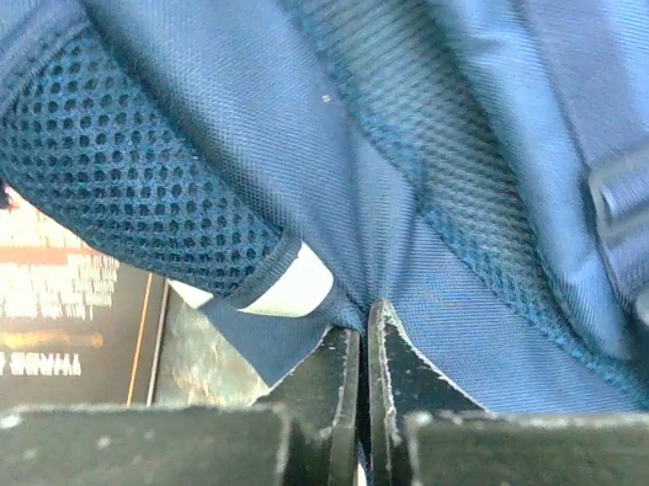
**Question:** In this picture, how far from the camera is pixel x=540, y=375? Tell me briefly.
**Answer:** 15.4 centimeters.

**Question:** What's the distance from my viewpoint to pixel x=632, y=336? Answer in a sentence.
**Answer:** Pixel x=632, y=336 sits about 15.2 centimeters away.

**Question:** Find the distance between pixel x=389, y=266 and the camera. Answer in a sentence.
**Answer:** It's about 15.4 centimeters away.

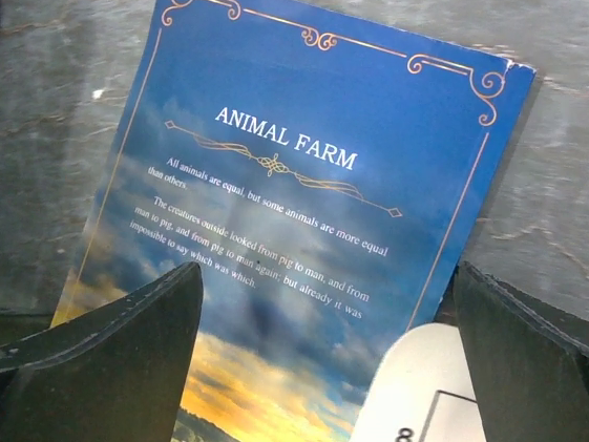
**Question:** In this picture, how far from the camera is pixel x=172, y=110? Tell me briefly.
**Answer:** 18.6 centimeters.

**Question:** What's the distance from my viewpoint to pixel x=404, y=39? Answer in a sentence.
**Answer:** Pixel x=404, y=39 sits about 15.4 centimeters away.

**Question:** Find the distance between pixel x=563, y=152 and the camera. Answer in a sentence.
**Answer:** It's about 13.8 centimeters away.

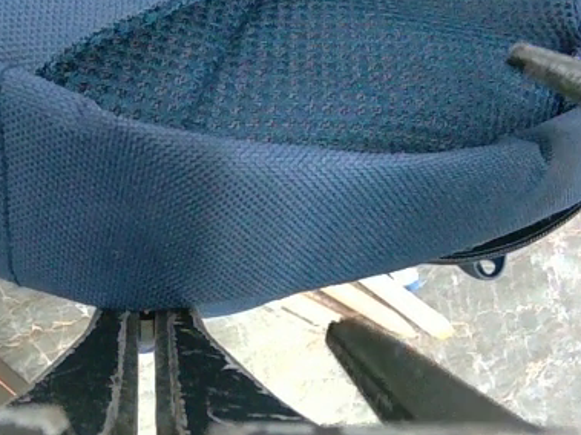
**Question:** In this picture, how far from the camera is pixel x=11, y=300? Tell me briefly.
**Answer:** 29.4 centimeters.

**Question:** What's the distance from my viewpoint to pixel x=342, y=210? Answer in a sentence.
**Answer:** Pixel x=342, y=210 sits about 11.2 centimeters away.

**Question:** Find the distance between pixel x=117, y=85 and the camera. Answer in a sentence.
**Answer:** It's about 11.0 centimeters away.

